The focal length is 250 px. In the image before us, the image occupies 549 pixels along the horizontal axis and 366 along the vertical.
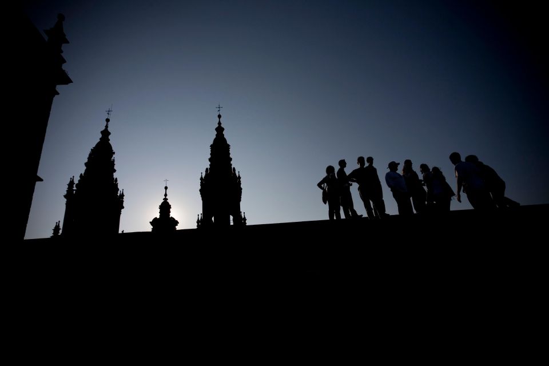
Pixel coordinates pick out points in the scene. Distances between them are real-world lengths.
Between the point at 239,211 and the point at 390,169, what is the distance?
84.0 ft

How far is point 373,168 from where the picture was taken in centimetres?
687

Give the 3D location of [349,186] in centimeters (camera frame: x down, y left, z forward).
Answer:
(9, -213, 702)

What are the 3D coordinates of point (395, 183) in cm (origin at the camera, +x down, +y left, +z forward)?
(1, -327, 664)

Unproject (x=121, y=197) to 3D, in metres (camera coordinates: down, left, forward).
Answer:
(1.94, 21.21, 34.06)

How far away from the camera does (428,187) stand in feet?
22.9

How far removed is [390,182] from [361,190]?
2.65ft

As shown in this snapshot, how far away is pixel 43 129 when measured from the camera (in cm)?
937

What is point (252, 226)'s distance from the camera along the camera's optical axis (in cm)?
508

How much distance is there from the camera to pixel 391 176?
6703mm

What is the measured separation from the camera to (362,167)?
6.99m

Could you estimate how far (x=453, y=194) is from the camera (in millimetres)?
6824

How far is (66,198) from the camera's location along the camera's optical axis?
3003cm

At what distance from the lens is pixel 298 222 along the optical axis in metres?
5.14
